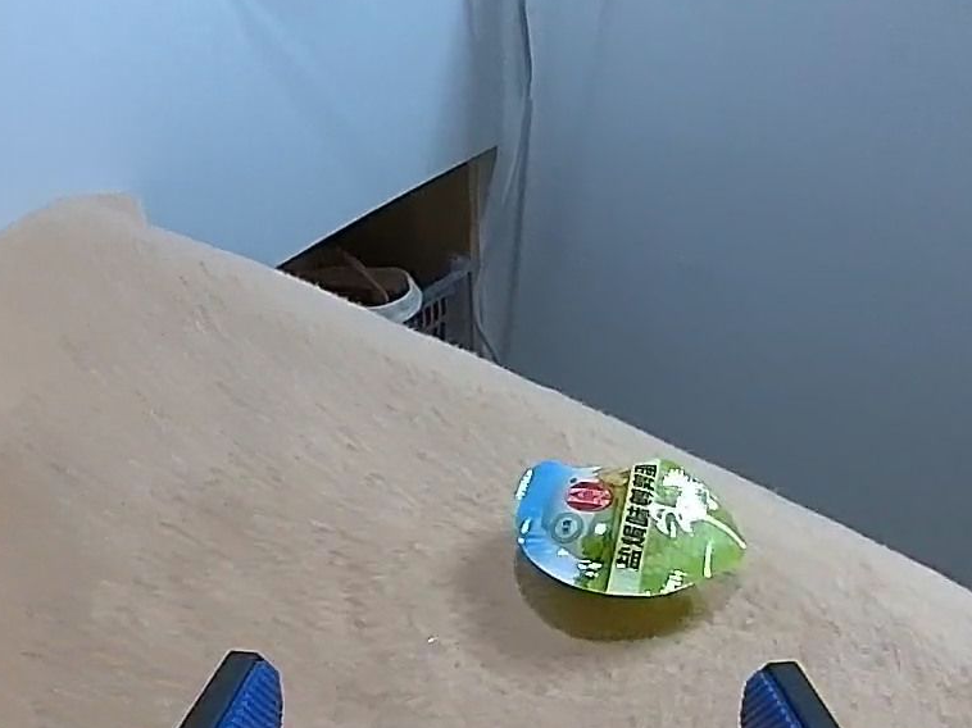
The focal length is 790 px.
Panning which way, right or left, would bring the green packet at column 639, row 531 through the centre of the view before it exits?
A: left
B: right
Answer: B
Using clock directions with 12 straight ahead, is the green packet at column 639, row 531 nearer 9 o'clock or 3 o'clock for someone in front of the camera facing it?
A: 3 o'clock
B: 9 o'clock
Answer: B
